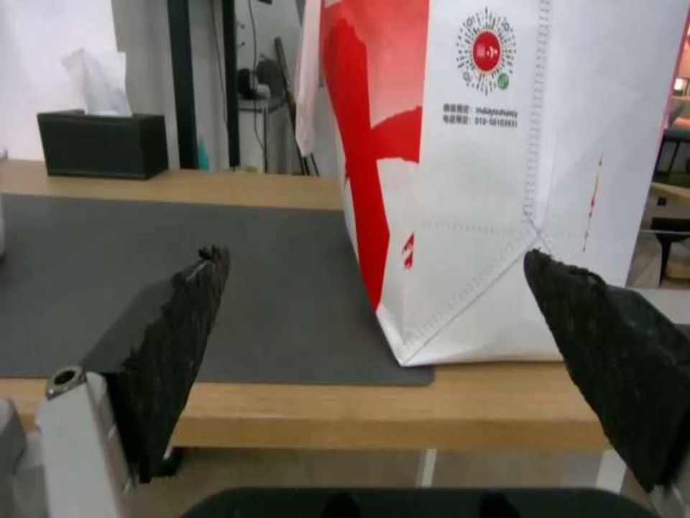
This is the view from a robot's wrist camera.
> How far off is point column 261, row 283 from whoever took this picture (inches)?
Somewhere near 17.3 in.
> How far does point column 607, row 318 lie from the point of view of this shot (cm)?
Approximately 9.1 cm.
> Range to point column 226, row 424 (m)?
It's 0.278 m away.
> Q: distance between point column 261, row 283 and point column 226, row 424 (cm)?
Straight line: 17.9 cm.
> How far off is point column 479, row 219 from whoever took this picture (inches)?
That's 11.0 in.
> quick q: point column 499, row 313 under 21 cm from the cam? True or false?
False.
